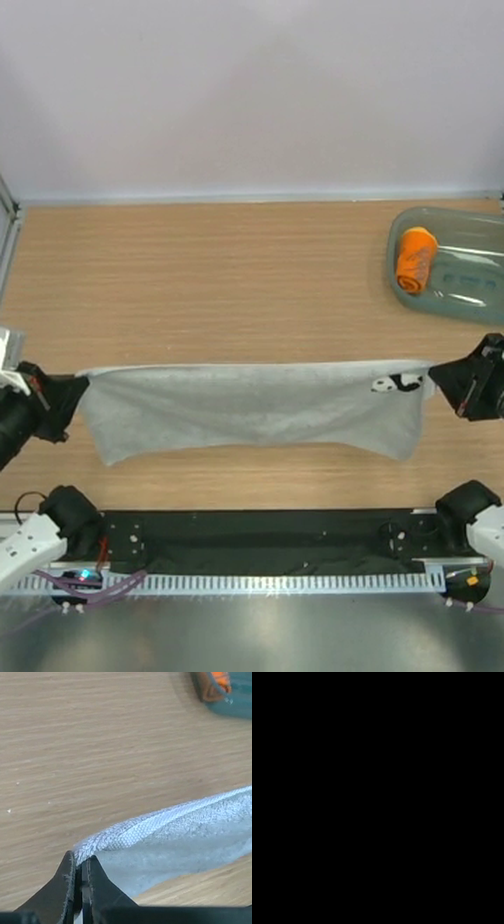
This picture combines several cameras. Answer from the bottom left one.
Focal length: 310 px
> So which is further, point column 79, row 853 or point column 197, row 736?
[A] point column 79, row 853
[B] point column 197, row 736
B
> So which is further, point column 29, row 891 or point column 64, row 749?
[A] point column 29, row 891
[B] point column 64, row 749
B
> So which is further, point column 238, row 882 or point column 202, row 729?
[A] point column 238, row 882
[B] point column 202, row 729
B
> Measure how far point column 148, row 771 and point column 79, row 853 are from each other.
[A] 48.0cm
[B] 24.1cm
A
> Need depth of point column 148, row 771 from the camera.
[A] 280.9cm
[B] 130.6cm
[C] 60.7cm
[D] 604.1cm
C
